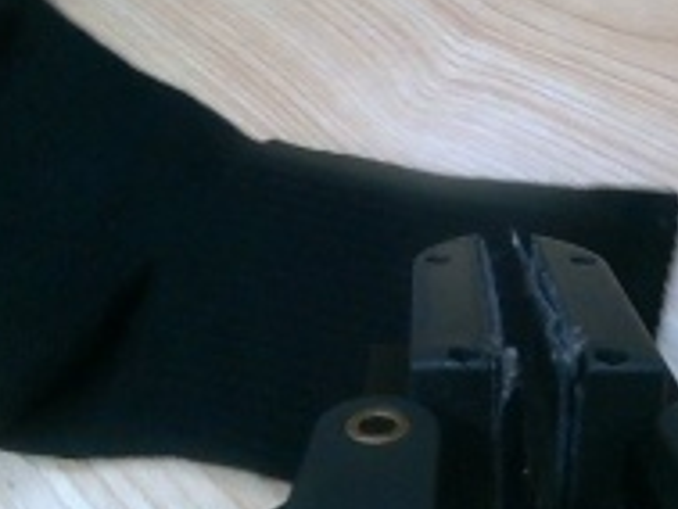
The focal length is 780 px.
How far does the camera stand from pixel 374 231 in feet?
0.55

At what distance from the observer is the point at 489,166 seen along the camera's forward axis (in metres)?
0.17

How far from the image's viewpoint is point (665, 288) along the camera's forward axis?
0.15m

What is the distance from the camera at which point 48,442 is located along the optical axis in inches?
6.49

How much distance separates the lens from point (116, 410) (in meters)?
0.16

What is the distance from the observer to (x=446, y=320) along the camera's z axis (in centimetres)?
8.3

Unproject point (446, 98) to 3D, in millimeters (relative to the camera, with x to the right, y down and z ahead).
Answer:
(26, -38, 187)

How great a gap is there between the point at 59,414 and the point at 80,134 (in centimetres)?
7.5

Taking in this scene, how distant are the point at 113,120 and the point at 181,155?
25 millimetres

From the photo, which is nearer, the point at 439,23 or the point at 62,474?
the point at 62,474

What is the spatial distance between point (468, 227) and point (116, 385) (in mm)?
80

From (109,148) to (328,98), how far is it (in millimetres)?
56

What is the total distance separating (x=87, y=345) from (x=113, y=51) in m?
0.10

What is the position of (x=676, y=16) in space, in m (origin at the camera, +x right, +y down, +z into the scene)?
(0.081, -0.058, 0.181)

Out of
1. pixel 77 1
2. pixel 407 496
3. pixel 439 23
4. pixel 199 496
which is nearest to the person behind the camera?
pixel 407 496

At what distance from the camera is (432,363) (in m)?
0.08

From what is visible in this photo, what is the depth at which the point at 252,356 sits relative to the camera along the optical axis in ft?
0.52

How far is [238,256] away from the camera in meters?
0.17

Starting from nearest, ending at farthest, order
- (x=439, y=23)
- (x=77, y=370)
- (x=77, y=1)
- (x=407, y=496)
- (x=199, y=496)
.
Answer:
1. (x=407, y=496)
2. (x=199, y=496)
3. (x=77, y=370)
4. (x=439, y=23)
5. (x=77, y=1)

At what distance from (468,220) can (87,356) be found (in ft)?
0.28

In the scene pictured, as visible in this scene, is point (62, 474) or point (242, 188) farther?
point (242, 188)

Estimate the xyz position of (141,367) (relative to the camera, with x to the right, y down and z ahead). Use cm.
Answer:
(-4.1, 2.4, 16.8)

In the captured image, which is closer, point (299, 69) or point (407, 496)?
point (407, 496)
